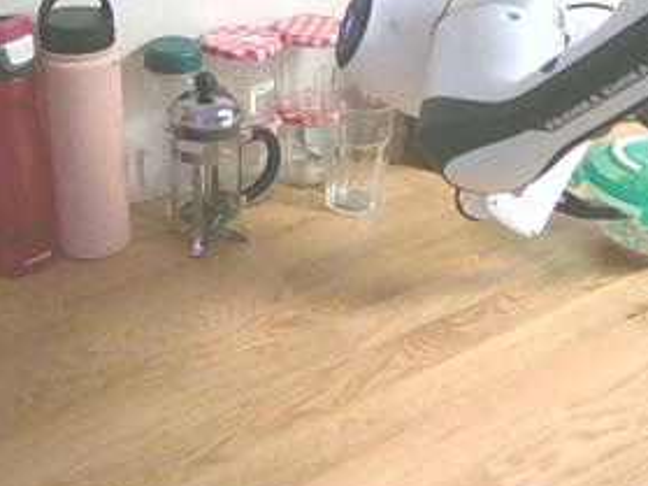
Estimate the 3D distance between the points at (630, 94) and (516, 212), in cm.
28.4
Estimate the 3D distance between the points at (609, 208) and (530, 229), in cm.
9.0
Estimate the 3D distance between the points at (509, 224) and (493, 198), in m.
0.03
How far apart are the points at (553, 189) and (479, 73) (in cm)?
24.2
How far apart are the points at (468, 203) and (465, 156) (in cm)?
20.4
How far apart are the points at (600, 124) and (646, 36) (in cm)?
8.3
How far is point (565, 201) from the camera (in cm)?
84.0
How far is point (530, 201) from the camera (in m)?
0.82
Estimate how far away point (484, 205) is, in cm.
80.1
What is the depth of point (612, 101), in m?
0.55
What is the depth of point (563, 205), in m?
0.84
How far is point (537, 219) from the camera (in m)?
0.83
